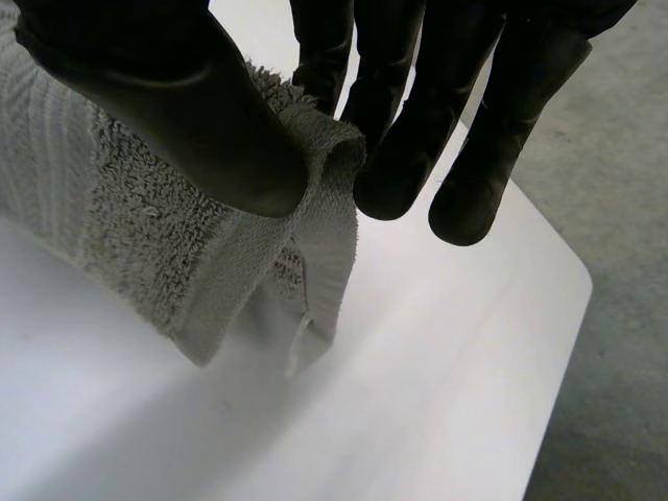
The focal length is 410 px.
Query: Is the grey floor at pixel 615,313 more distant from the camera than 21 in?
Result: yes
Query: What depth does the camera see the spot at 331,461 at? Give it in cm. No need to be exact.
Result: 31
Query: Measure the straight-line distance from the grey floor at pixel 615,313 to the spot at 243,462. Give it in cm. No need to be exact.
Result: 72
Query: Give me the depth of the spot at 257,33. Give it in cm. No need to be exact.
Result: 55
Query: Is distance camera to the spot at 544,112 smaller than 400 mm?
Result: no
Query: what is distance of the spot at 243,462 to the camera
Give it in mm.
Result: 276
